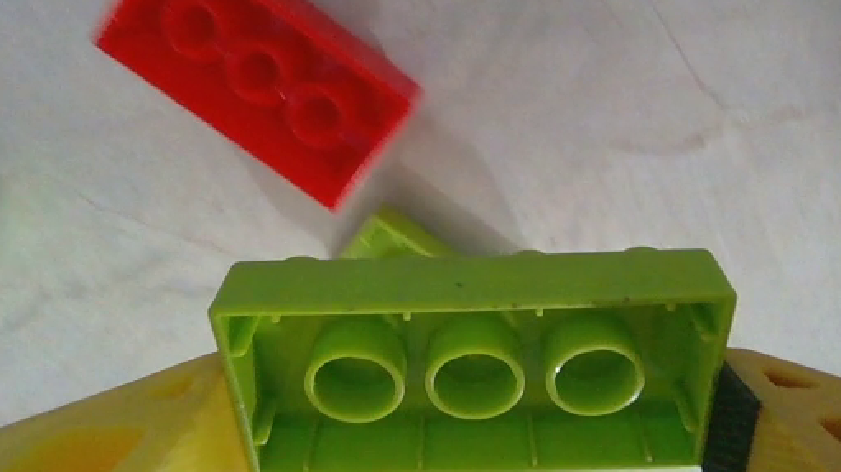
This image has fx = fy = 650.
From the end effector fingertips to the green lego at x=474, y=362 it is 0.5 centimetres.
